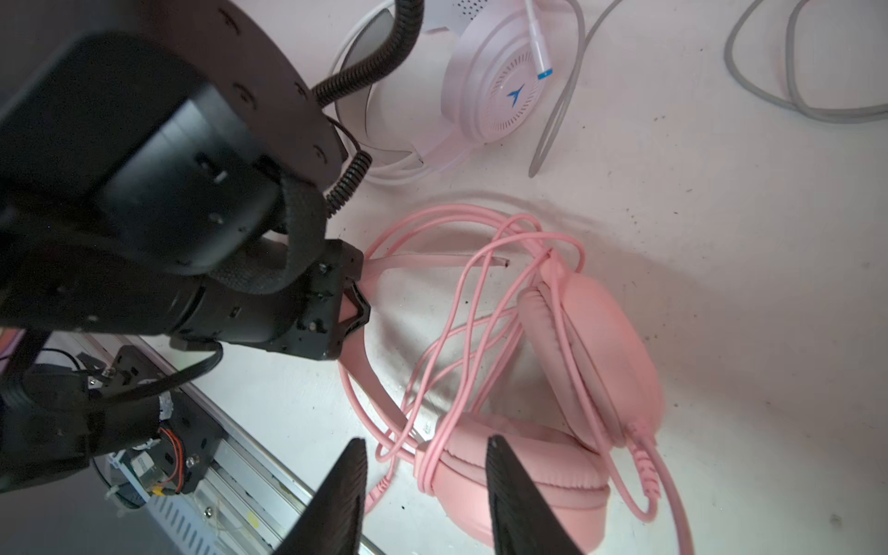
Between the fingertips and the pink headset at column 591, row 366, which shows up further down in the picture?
the fingertips
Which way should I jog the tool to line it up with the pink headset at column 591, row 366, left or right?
right
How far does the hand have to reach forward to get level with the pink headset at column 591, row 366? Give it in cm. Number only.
6.2
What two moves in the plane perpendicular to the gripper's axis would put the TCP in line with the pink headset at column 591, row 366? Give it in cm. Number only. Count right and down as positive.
8.7, 2.4
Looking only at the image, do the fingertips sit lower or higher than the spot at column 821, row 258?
lower
